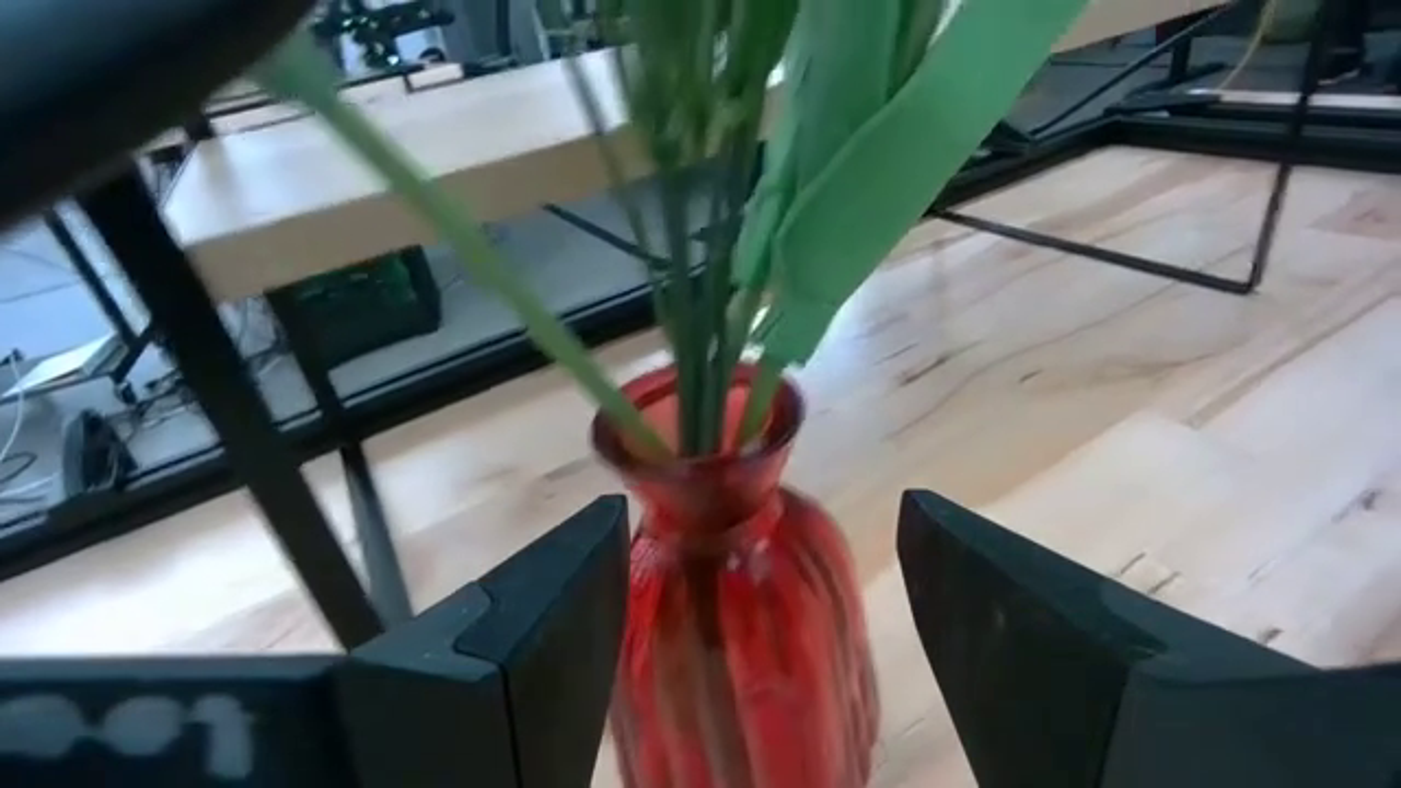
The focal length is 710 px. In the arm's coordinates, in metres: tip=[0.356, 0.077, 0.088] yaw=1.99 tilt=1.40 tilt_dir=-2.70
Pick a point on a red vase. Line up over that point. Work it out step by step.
Red vase: pixel (734, 592)
Where the gripper would land: (780, 687)
Offset right in the image ≈ -0.007 m
Offset up in the image ≈ 0.007 m
Image right, in the arm's axes = (cos(yaw), sin(yaw)) = (cos(1.99), sin(1.99)) = (-0.407, 0.913)
Image up, in the arm's axes = (-sin(yaw), cos(yaw)) = (-0.913, -0.407)
Move = offset right · image right + offset up · image up = -0.007 · (-0.407, 0.913) + 0.007 · (-0.913, -0.407) = (-0.004, -0.009) m
New position = tip + move = (0.356, 0.077) + (-0.004, -0.009) = (0.352, 0.068) m
Length of the move = √((-0.004)² + (-0.009)²) = 0.010 m
Lined up before the move (within 0.02 m)? 0.010 < 0.02, so yes
